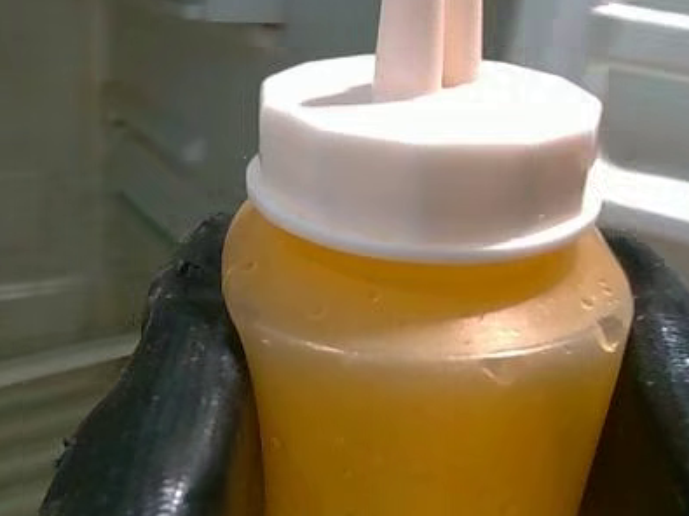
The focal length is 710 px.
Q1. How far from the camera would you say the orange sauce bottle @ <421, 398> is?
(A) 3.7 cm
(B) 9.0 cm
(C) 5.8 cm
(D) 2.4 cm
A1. (C)

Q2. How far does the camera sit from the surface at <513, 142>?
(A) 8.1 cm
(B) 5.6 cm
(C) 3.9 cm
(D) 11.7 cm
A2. (B)

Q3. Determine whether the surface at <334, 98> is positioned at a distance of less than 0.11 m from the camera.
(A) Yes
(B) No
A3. (A)

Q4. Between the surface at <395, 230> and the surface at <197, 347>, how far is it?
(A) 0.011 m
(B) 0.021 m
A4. (B)

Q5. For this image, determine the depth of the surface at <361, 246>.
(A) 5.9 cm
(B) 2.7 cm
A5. (A)

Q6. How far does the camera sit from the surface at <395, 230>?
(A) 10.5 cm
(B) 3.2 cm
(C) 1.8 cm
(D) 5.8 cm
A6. (D)

